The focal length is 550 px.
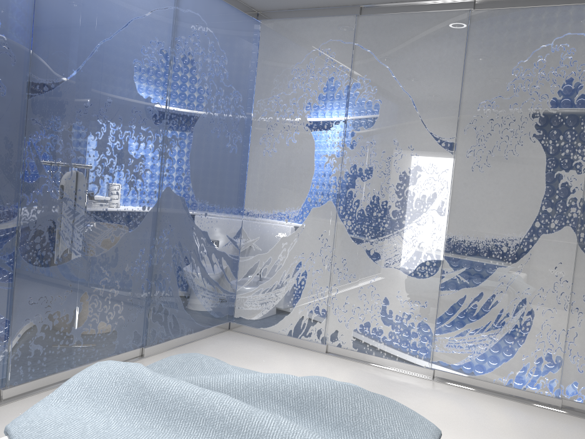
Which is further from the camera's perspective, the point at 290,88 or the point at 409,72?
the point at 290,88

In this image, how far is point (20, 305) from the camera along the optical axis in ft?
10.0

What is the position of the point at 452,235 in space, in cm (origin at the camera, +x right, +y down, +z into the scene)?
(116, 12, 399)

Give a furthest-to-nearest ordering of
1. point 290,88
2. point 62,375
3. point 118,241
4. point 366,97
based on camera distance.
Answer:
point 290,88, point 366,97, point 118,241, point 62,375

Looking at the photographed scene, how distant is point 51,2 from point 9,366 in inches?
78.1

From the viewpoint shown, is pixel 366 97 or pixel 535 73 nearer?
pixel 535 73

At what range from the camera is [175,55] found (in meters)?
3.85

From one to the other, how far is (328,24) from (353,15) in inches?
8.5

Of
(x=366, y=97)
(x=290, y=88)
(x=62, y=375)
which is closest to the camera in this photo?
(x=62, y=375)

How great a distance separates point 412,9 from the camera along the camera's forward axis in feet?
13.4

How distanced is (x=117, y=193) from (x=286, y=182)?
1.48 metres

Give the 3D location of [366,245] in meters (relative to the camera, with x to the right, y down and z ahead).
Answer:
(0.57, 0.20, 4.28)

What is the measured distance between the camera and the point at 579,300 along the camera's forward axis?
143 inches

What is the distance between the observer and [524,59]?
375 centimetres

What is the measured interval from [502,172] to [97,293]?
2825 mm

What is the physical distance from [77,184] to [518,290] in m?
2.95

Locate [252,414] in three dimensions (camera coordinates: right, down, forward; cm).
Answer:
(-13, 64, 183)

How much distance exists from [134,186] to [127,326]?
953mm

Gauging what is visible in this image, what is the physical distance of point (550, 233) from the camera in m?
3.69

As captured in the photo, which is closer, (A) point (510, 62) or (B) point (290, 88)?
(A) point (510, 62)

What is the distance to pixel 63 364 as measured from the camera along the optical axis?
3356mm

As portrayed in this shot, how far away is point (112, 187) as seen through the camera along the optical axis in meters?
3.52

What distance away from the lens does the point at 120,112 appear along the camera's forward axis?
3.51 meters
